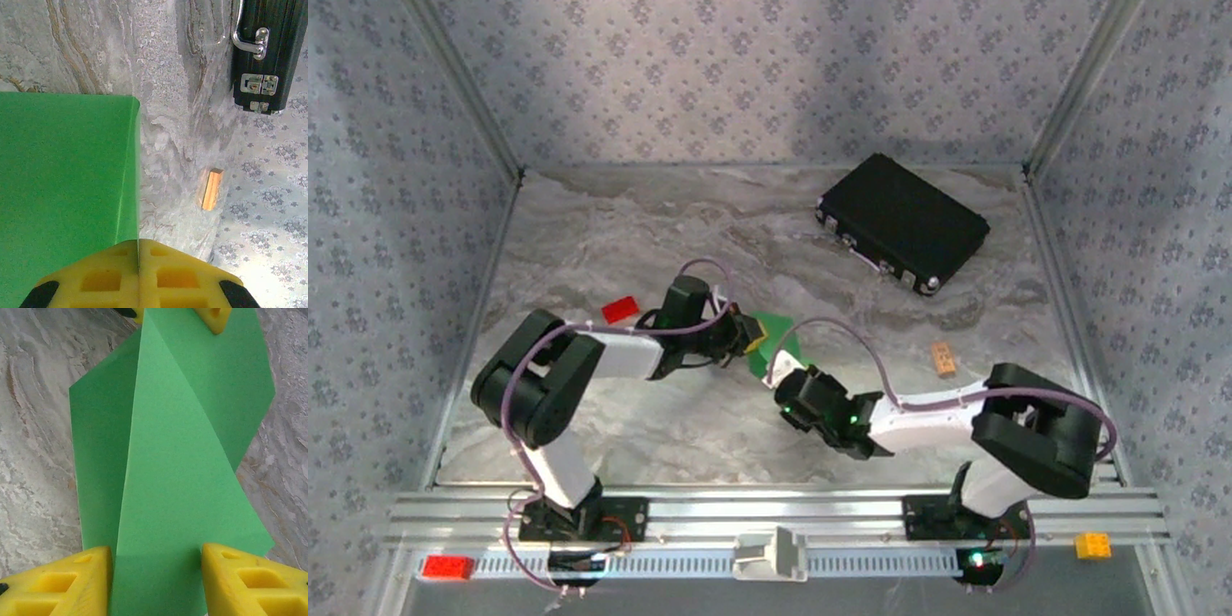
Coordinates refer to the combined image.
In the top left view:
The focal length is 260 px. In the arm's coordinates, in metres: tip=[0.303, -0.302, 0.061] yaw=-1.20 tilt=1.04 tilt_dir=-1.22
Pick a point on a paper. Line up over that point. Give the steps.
Paper: at (38, 184)
Spot straight below the gripper: (55, 217)
Offset right in the image ≈ -0.004 m
Offset up in the image ≈ 0.019 m
Image right, in the arm's axes = (cos(yaw), sin(yaw)) = (cos(-1.20), sin(-1.20)) = (0.362, -0.932)
Image up, in the arm's axes = (-sin(yaw), cos(yaw)) = (0.932, 0.362)
Move = offset right * image right + offset up * image up = -0.004 * (0.362, -0.932) + 0.019 * (0.932, 0.362) = (0.016, 0.011) m
Target = tip + move = (0.303, -0.302) + (0.016, 0.011) = (0.319, -0.291) m
Length of the move = sqrt(0.016^2 + 0.011^2) = 0.019 m
Lined up before moving (within 0.02 m)? 0.019 < 0.02, so yes
